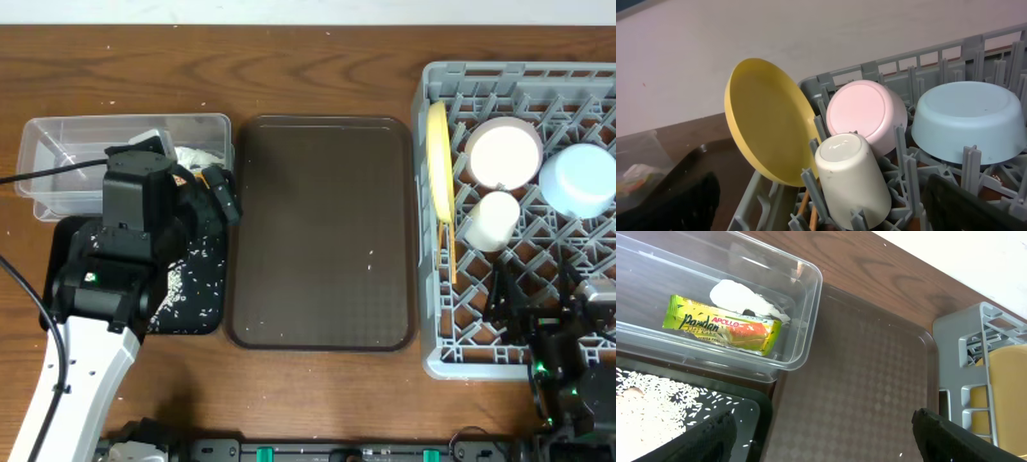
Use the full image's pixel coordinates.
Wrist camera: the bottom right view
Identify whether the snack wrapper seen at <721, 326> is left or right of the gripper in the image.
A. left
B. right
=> A. left
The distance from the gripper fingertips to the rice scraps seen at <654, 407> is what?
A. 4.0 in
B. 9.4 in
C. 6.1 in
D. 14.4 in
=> B. 9.4 in
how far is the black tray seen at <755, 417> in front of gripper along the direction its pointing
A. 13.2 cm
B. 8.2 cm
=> A. 13.2 cm
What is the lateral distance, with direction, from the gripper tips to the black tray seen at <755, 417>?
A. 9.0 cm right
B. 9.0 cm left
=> B. 9.0 cm left
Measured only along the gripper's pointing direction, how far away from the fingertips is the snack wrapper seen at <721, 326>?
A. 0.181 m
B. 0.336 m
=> A. 0.181 m
